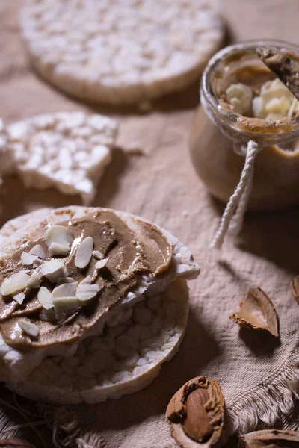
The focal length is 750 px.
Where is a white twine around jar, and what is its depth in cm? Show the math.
Location: (238, 196)
Edge pixels: (220, 248), (256, 141)
Apparent size = sqrt((256 - 220)**2 + (248 - 141)**2) = 113 px
Physical size ~ 5.4 cm
Distance from the camera = focal length * physical size / apparent size = 750 * 5.4 / 113 = 35.8 cm
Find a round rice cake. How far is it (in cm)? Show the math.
Location: (113, 355)
Edge pixels: (33, 399), (187, 312)
Apparent size = sqrt((187 - 33)**2 + (399 - 312)**2) = 177 px
Physical size ~ 7.6 cm
Distance from the camera = focal length * physical size / apparent size = 750 * 7.6 / 177 = 32.2 cm
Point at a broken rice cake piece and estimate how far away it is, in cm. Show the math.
Location: (63, 151)
Edge pixels: (10, 149), (111, 151)
Apparent size = sqrt((111 - 10)**2 + (151 - 149)**2) = 101 px
Physical size ~ 5.4 cm
Distance from the camera = focal length * physical size / apparent size = 750 * 5.4 / 101 = 40.1 cm
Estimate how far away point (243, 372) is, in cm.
33.4
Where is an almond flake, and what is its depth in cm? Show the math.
Location: (58, 240)
Edge pixels: (54, 225), (62, 254)
Apparent size = sqrt((62 - 54)**2 + (254 - 225)**2) = 30 px
Physical size ~ 1.4 cm
Distance from the camera = focal length * physical size / apparent size = 750 * 1.4 / 30 = 35.0 cm
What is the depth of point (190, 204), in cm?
39.7
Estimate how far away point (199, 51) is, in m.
0.442
